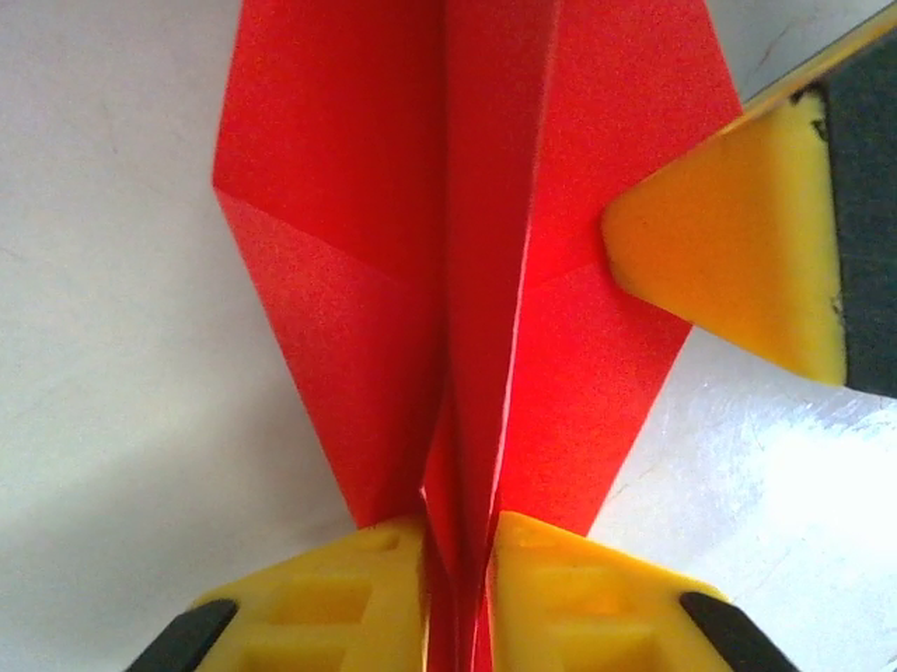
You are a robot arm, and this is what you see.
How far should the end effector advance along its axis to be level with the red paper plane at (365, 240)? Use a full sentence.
To be level with the red paper plane at (365, 240), the gripper must still advance 2 cm.
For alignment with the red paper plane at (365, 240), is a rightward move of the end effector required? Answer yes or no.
no
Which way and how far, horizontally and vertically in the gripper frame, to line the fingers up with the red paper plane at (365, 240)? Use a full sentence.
Move the gripper 2 cm to the left and 5 cm up.
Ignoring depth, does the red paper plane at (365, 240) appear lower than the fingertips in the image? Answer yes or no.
No.
